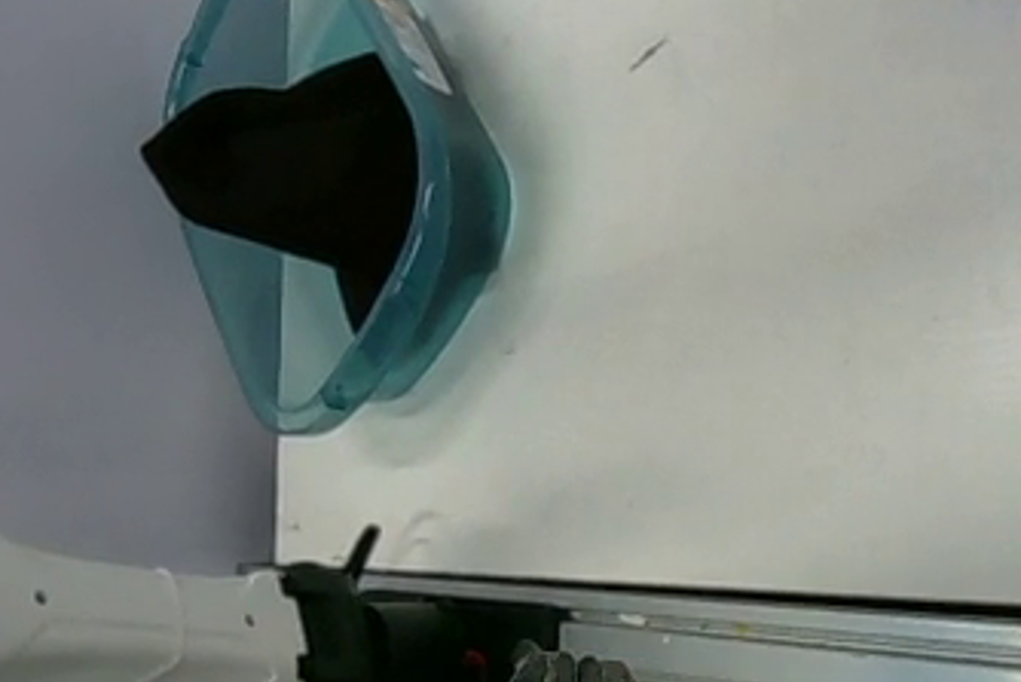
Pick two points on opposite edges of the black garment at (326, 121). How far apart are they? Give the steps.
Real size: about 14.0 cm
Edge pixels: (249, 241), (369, 56)
Size in pixels = sqrt((369 - 249)^2 + (241 - 56)^2) = 221 px
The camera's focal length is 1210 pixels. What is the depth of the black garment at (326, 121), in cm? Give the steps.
Distance from the camera = focal length * real size / size in pixels = 1210 * 14.0 / 221 = 76.7 cm
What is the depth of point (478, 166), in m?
0.707
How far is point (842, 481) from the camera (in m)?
0.552
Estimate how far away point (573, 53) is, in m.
0.700
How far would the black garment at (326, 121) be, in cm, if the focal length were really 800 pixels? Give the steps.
Distance from the camera = focal length * real size / size in pixels = 800 * 14.0 / 221 = 50.7 cm
